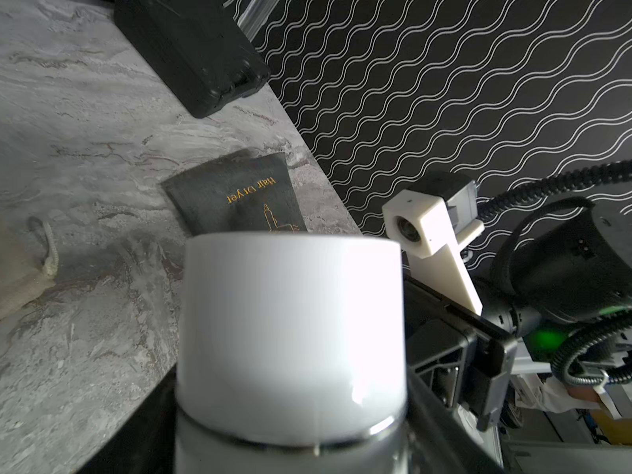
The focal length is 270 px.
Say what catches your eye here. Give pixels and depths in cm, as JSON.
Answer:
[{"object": "black case", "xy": [190, 53], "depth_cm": 37.8}, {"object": "dark grey pouch", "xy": [244, 196], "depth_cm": 37.8}]

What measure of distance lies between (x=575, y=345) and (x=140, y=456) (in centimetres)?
26.5

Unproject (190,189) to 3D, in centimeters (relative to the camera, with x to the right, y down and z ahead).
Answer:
(-17.0, -6.0, 34.1)

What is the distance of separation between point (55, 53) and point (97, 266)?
0.854 ft

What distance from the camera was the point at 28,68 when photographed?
260mm

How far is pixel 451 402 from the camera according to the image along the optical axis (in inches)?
2.99

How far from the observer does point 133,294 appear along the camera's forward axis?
0.875ft

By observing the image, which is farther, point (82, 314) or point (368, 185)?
point (368, 185)

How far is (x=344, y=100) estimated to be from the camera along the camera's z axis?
66.6 cm

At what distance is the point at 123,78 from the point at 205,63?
12.1cm

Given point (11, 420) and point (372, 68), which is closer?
point (11, 420)

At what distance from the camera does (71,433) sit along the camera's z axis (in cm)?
20.1

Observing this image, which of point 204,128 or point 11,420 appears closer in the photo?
point 11,420

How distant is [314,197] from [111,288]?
1.426 ft

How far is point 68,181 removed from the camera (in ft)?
0.84

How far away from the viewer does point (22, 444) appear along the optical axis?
18.1cm

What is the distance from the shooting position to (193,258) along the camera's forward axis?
0.07m

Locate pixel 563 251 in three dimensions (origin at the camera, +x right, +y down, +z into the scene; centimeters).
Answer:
(16.5, 0.9, 19.4)
